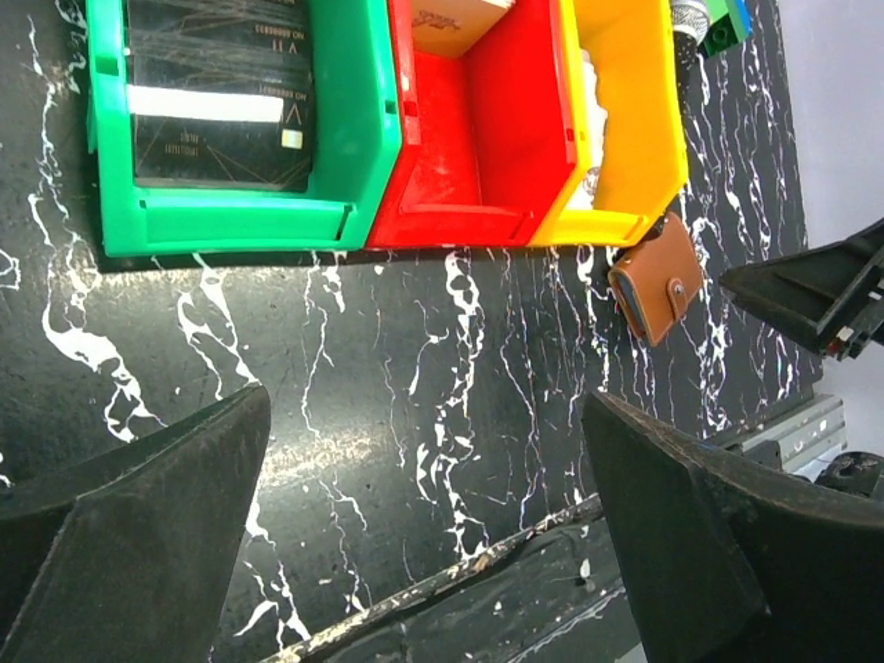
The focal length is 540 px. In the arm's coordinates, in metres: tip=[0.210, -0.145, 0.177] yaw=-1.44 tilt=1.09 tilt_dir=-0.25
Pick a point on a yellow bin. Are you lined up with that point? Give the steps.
Yellow bin: pixel (625, 35)
Spot straight below the gripper: (244, 392)
Gap right in the picture ≈ 0.247 m
Gap up in the picture ≈ 0.264 m
Picture right, in the arm's axes = (cos(yaw), sin(yaw)) = (cos(-1.44), sin(-1.44)) = (0.130, -0.991)
Picture up, in the arm's axes = (-sin(yaw), cos(yaw)) = (0.991, 0.130)
Move = gap right * picture right + gap up * picture up = 0.247 * (0.130, -0.991) + 0.264 * (0.991, 0.130) = (0.294, -0.210) m
Target = tip + move = (0.210, -0.145) + (0.294, -0.210) = (0.504, -0.355) m
Distance to move = sqrt(0.294^2 + (-0.210)^2) = 0.361 m
Lined up (within 0.02 m)? 0.361 >= 0.02, so no
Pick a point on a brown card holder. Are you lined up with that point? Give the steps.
Brown card holder: pixel (655, 279)
Spot straight below the gripper: (244, 392)
Gap right in the picture ≈ 0.333 m
Gap up in the picture ≈ 0.096 m
Picture right, in the arm's axes = (cos(yaw), sin(yaw)) = (cos(-1.44), sin(-1.44)) = (0.130, -0.991)
Picture up, in the arm's axes = (-sin(yaw), cos(yaw)) = (0.991, 0.130)
Move = gap right * picture right + gap up * picture up = 0.333 * (0.130, -0.991) + 0.096 * (0.991, 0.130) = (0.138, -0.318) m
Target = tip + move = (0.210, -0.145) + (0.138, -0.318) = (0.348, -0.463) m
Distance to move = sqrt(0.138^2 + (-0.318)^2) = 0.347 m
Lined up (within 0.02 m)? 0.347 >= 0.02, so no
